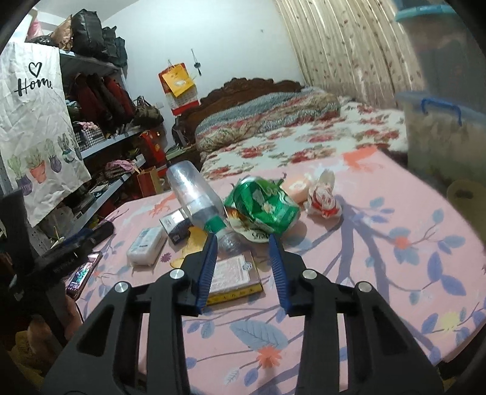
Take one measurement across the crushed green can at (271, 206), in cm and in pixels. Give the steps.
True span: about 10.9 cm
Endpoints: (236, 183), (295, 222)
Apparent span = sqrt((295 - 236)^2 + (222 - 183)^2) = 71 px
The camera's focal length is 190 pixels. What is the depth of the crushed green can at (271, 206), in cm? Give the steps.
Depth = focal length * true span / apparent span = 190 * 10.9 / 71 = 29.2 cm
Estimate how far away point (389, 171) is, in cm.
36.3
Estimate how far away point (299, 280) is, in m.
0.08
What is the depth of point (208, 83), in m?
2.08
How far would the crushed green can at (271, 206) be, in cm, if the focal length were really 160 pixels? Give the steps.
Depth = focal length * true span / apparent span = 160 * 10.9 / 71 = 24.6 cm
